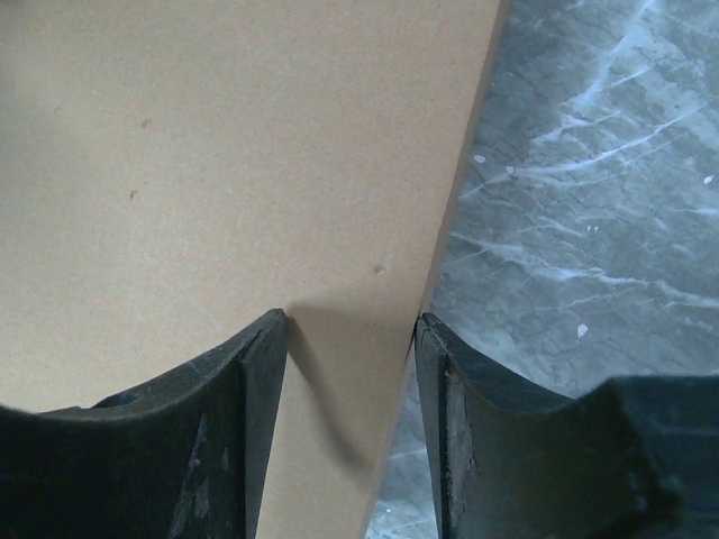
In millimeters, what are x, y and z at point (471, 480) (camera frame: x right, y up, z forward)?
(17, -34, 70)

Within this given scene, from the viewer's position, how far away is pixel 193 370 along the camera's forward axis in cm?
9.3

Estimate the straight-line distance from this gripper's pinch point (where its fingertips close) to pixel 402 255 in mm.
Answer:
25

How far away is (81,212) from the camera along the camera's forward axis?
168mm

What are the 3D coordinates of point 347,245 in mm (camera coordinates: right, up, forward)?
(-7, 7, 152)

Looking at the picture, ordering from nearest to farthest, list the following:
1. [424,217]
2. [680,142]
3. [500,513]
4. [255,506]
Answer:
[500,513] < [255,506] < [424,217] < [680,142]

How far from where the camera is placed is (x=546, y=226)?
18.5 centimetres

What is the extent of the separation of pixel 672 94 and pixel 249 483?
199 mm

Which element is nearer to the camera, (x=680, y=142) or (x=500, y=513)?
(x=500, y=513)

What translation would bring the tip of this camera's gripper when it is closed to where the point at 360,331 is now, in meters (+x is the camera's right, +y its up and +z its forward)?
(0.000, -0.006, 0.004)

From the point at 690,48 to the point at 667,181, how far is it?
0.05 m

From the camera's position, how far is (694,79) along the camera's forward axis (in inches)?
6.59

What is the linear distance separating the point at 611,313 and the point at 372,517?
0.483ft

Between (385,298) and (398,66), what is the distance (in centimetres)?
7.8

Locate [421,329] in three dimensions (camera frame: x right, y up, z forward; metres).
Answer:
(0.016, -0.018, 0.128)

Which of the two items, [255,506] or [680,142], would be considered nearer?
[255,506]

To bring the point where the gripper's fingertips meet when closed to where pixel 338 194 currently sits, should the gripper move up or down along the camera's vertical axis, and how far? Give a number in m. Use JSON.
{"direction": "up", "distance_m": 0.041}

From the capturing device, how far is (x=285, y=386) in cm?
15.8

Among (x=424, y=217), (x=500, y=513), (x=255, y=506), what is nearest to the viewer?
(x=500, y=513)

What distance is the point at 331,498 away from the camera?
163mm

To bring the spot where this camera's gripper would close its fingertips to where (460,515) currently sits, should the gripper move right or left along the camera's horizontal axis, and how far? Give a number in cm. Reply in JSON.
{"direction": "right", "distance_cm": 2.0}

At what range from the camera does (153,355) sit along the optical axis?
0.16 meters

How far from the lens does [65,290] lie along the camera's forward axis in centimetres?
17.2

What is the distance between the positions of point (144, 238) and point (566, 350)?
176 mm

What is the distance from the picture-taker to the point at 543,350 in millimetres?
190
